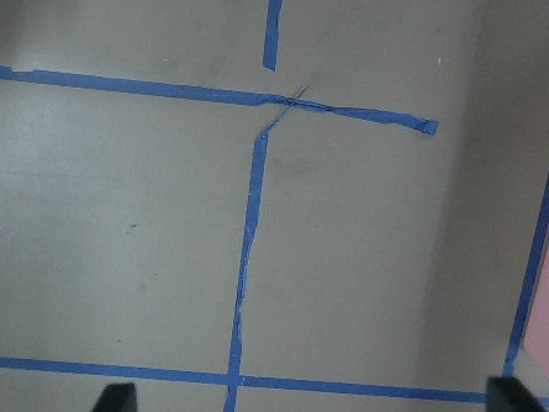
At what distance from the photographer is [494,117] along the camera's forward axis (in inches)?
17.82

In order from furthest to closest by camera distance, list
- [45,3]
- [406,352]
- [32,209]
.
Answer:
[406,352] → [32,209] → [45,3]

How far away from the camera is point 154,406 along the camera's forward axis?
499mm

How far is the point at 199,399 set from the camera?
0.500m

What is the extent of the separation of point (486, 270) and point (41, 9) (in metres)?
0.407

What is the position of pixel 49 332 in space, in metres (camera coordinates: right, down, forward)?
(-0.186, 0.105, 0.477)

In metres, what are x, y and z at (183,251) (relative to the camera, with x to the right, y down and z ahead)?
(-0.074, 0.036, 0.466)

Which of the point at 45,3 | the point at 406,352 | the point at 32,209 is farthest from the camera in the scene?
the point at 406,352

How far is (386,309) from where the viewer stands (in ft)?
1.604

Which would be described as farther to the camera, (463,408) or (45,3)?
(463,408)

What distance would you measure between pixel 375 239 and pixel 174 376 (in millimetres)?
206

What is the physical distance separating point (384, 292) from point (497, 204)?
0.386ft

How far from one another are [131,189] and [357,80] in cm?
19.5

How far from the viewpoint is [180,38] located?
42.4 cm

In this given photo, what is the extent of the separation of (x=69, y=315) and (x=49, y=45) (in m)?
0.217

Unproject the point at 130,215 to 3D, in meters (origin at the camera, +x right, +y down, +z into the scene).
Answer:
(-0.115, 0.007, 0.456)

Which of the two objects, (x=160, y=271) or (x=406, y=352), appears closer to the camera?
(x=160, y=271)

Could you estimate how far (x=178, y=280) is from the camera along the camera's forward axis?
472 millimetres

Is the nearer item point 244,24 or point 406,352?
point 244,24

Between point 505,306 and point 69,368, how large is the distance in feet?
1.222

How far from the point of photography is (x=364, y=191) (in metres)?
0.462

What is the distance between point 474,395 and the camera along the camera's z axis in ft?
1.687

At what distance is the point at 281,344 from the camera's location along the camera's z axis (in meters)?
0.491
